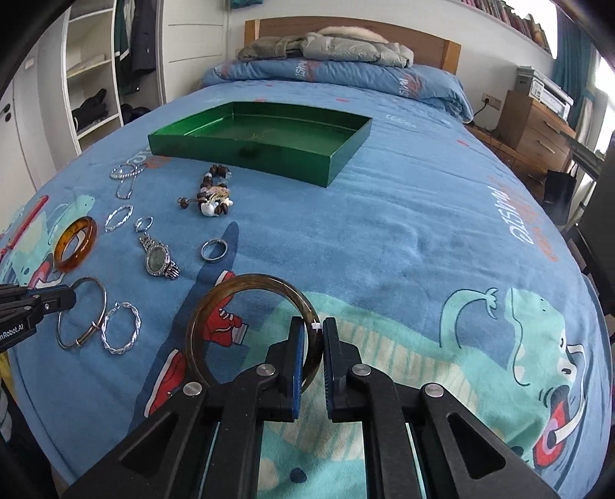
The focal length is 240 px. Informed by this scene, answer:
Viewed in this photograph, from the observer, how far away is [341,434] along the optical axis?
9.3 centimetres

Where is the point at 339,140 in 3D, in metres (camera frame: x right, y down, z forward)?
(0.039, -0.183, 0.322)

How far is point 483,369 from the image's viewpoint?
0.364 feet

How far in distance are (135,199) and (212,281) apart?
17.1 centimetres

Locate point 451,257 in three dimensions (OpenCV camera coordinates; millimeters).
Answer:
(116, -4, 174)

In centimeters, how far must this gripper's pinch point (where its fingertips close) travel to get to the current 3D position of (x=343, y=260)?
5.6

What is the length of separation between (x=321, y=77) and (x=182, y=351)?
1297mm

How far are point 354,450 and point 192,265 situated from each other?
0.503 ft

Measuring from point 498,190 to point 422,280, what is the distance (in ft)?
0.982

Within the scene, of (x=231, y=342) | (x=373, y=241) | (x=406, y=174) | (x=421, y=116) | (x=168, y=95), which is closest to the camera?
(x=231, y=342)

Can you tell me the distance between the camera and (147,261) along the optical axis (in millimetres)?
146

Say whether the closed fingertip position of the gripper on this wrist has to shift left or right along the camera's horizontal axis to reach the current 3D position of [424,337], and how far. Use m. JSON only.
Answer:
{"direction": "right", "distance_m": 0.067}

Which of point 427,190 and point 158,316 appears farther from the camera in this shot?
point 427,190

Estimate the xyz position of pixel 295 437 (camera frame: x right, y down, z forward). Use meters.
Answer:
(-0.009, 0.085, 0.092)

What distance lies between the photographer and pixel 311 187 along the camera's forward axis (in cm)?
22.1

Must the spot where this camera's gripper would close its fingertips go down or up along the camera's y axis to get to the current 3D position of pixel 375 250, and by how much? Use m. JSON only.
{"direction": "up", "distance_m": 0.045}

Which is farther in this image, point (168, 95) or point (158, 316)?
point (168, 95)

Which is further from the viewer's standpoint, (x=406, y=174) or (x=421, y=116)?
(x=421, y=116)

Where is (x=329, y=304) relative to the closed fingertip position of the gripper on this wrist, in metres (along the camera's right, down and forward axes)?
(0.009, -0.011, 0.013)

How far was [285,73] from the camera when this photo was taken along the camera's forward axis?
96.0 centimetres

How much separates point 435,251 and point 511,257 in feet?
0.330

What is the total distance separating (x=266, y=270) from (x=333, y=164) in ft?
0.414

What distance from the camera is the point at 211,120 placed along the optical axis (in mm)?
369

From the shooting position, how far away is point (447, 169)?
1.001 feet

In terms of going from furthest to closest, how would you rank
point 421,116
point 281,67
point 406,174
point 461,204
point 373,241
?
1. point 281,67
2. point 421,116
3. point 406,174
4. point 461,204
5. point 373,241

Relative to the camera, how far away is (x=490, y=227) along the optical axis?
0.211 metres

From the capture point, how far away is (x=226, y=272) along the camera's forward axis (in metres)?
0.151
